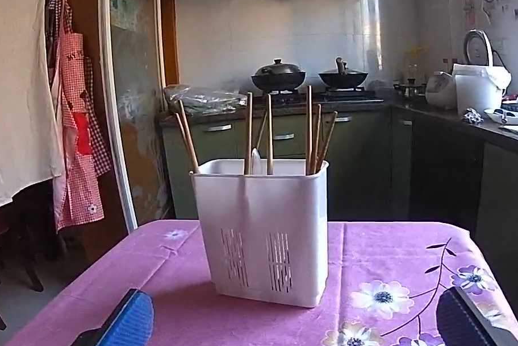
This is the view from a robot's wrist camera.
Depth-wise, of the red checked apron and the wooden chopstick located at 247,172, the nearer is the wooden chopstick.
The real width of the white utensil holder is roughly 141 mm.
From the viewpoint of this photo, the white utensil holder is 362 mm away.
